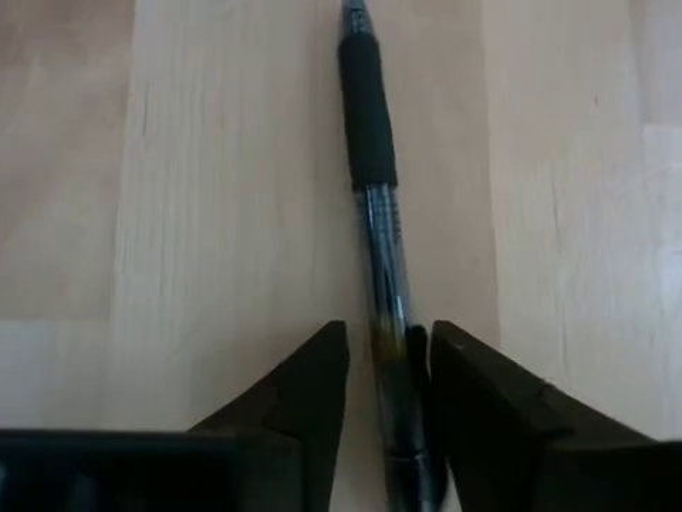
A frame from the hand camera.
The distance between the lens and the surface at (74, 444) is 1.3 inches.
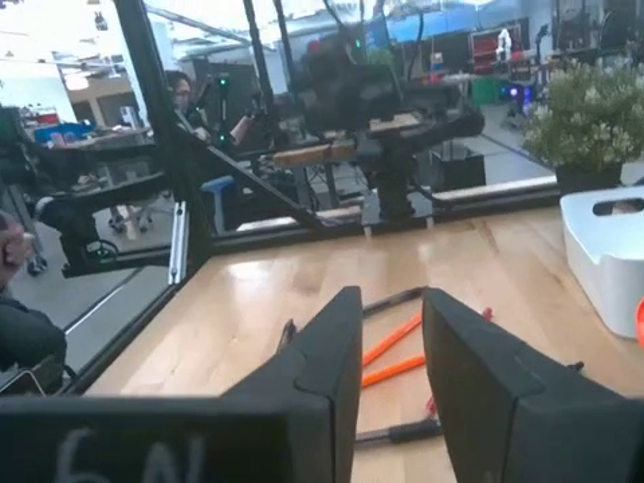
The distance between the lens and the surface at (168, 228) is 32.7 inches.
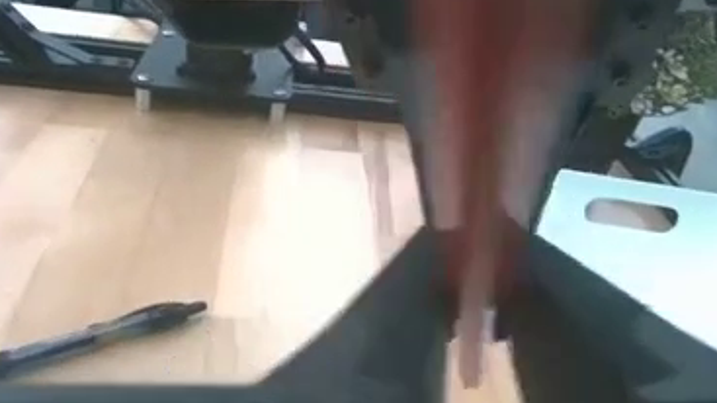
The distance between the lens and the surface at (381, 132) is 21.0 inches.
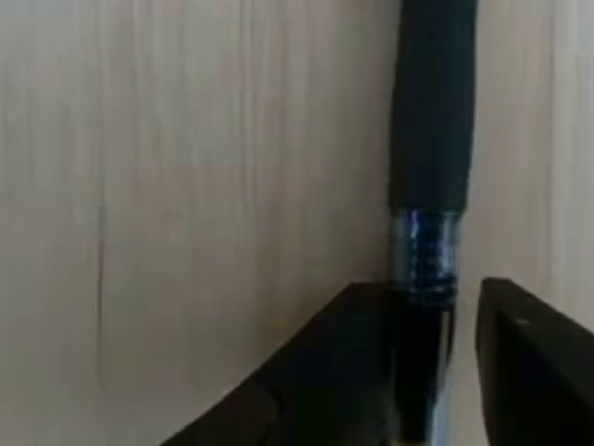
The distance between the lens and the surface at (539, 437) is 2.7 inches.
